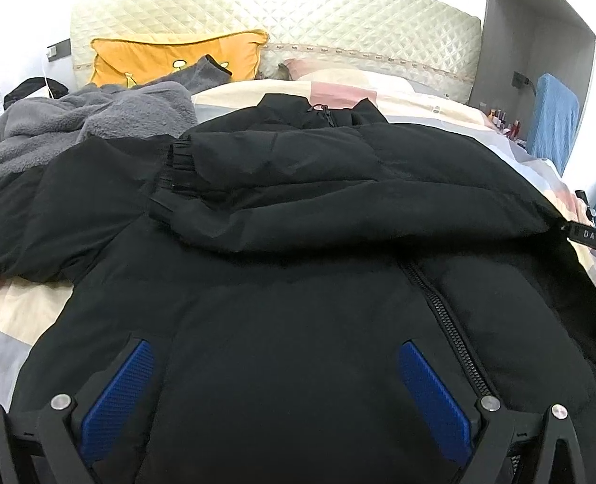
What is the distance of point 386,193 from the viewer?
0.214 meters

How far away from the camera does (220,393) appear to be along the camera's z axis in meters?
0.122

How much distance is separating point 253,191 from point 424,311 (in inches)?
6.04

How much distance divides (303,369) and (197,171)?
0.579ft

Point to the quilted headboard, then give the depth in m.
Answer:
(326, 20), 0.861 m

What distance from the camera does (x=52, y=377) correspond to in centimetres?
11.5

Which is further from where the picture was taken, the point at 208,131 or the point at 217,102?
the point at 217,102

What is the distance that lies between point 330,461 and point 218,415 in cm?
5.4

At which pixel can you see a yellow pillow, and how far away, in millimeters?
[165, 57], 754 millimeters

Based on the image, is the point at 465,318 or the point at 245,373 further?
the point at 465,318

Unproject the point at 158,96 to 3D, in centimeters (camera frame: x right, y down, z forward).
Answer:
(-24.7, -27.0, 44.2)

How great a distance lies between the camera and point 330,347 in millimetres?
145

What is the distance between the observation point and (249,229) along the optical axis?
0.206m

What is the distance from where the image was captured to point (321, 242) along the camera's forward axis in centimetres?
20.4

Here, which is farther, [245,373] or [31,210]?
[31,210]

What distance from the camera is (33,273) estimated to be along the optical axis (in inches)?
7.40

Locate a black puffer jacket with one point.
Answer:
[279, 227]

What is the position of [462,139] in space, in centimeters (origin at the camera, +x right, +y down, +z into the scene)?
(19.0, -11.9, 28.3)

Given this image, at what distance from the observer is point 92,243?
8.42 inches

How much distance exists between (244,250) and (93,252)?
14.2 cm

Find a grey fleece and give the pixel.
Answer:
[79,123]
